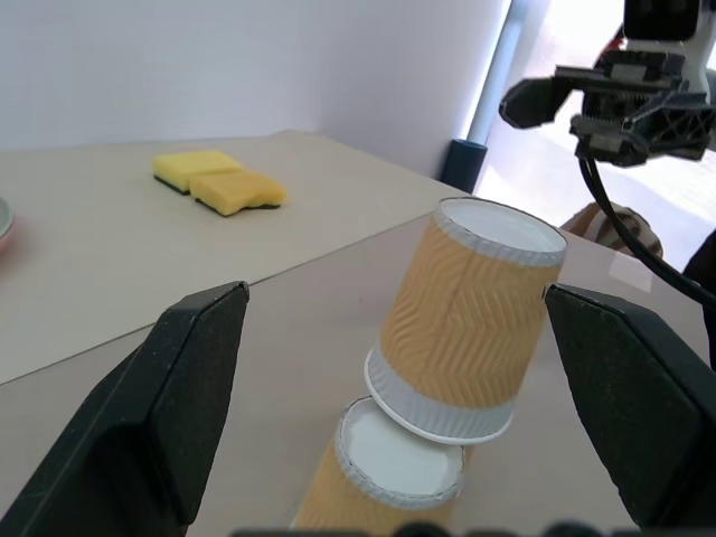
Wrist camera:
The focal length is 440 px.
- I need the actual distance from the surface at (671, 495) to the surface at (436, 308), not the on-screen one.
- About 0.097 m apart.
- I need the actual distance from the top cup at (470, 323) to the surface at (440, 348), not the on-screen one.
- About 0.015 m apart.
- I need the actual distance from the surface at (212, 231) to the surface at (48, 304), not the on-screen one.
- About 0.189 m apart.
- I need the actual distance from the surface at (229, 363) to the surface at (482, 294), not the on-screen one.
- About 0.089 m apart.
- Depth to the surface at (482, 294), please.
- Its depth is about 0.148 m.
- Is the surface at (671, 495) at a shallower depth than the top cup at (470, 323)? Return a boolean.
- true
